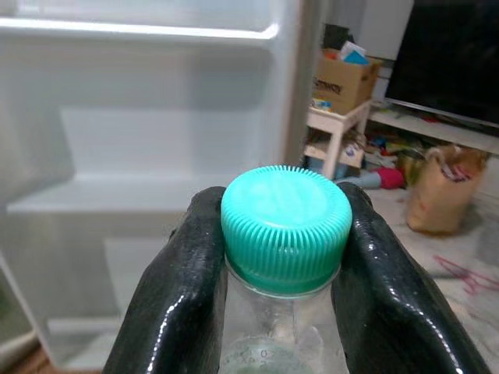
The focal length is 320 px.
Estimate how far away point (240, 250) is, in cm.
6.9
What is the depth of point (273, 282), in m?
0.07
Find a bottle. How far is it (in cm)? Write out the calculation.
Position in the image: (286, 216)
Endpoints: (229, 269), (336, 271)
Size in pixels = √((336 − 229)² + (271 − 269)²) = 107 px
True size ≈ 2.5 cm
Distance from the camera = focal length × true size ÷ size in pixels = 320 × 2.5 ÷ 107 = 7.5 cm
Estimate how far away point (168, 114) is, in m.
0.40
